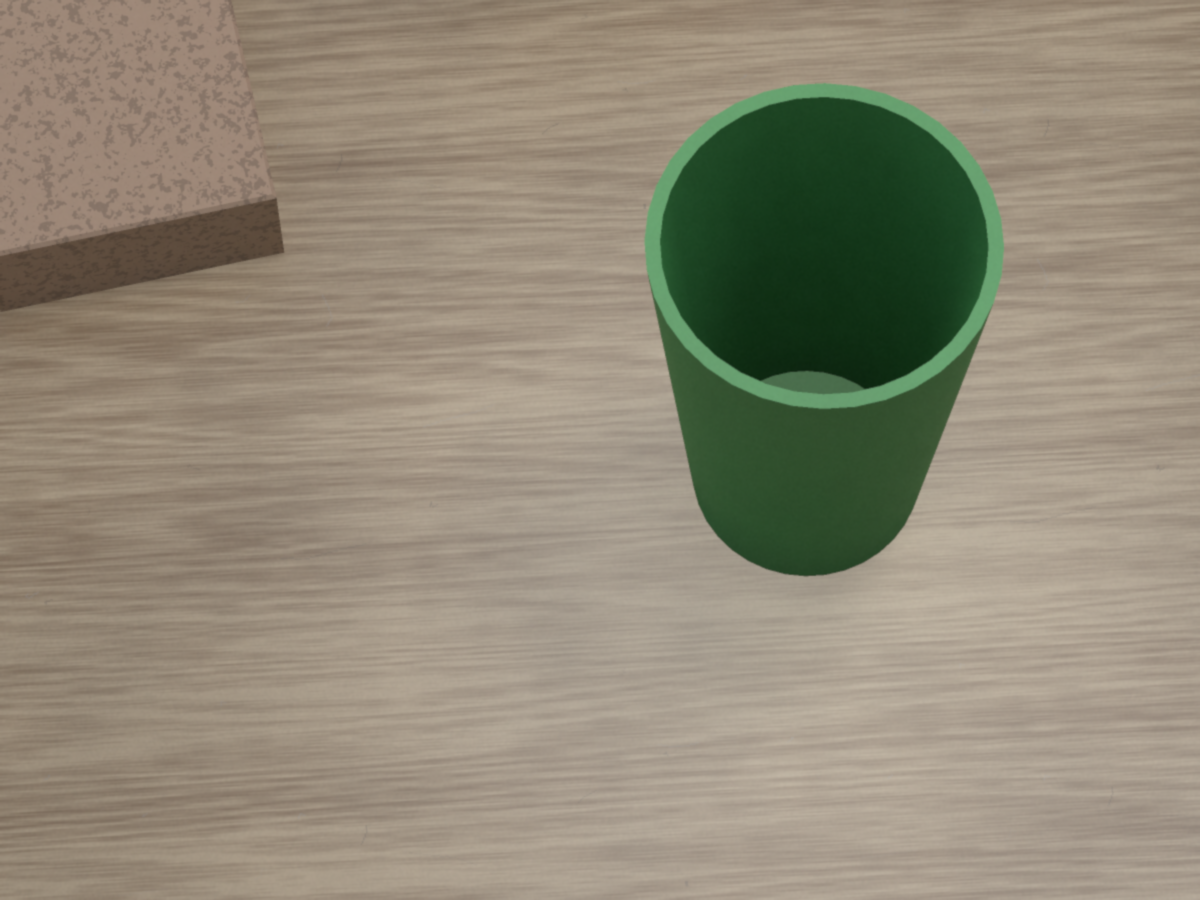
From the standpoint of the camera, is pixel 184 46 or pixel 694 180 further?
pixel 184 46

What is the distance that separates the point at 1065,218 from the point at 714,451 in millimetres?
128

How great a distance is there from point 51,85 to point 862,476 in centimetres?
20.4

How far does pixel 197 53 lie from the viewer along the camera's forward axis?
3.696 ft

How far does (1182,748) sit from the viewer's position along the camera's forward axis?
3.589 ft

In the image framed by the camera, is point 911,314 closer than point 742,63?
Yes

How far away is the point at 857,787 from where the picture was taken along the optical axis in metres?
1.091

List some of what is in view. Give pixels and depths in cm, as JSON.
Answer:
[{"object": "cup", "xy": [818, 299], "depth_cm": 109.6}]

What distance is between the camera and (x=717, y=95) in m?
1.154

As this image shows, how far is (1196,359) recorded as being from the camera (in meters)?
1.129

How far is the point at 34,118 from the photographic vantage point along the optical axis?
1.121m

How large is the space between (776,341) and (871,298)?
0.097 feet

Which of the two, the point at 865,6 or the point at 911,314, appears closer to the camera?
the point at 911,314

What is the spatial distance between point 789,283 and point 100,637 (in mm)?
163

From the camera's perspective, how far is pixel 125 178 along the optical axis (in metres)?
1.115

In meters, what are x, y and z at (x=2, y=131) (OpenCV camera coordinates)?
(-0.127, -0.068, 1.119)

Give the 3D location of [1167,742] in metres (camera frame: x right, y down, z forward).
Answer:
(0.118, 0.061, 1.095)

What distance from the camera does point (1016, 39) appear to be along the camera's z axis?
1.159 m
